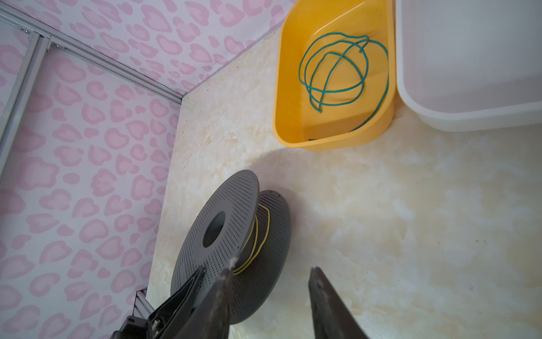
(1) Of the yellow bin located at (288, 87) and the surface at (259, 281), which has the smaller depth?
Solution: The surface at (259, 281)
(2) which of the surface at (204, 104) and the surface at (462, 12) does the camera see from farther away
Solution: The surface at (204, 104)
(3) Give me the direct distance from the yellow bin located at (288, 87) to the surface at (162, 216).
Solution: Roughly 62.5 cm
(4) Compared with the surface at (54, 64), is the surface at (237, 115) farther from the camera?
Solution: Nope
(5) Distance, the surface at (79, 238) to the surface at (462, 12)?
Solution: Roughly 98.2 cm
(6) Depth reading at the surface at (162, 216)?
Solution: Roughly 68.6 cm
(7) If I'm looking through this camera, how far away is the surface at (79, 238)?
Solution: Roughly 60.1 cm
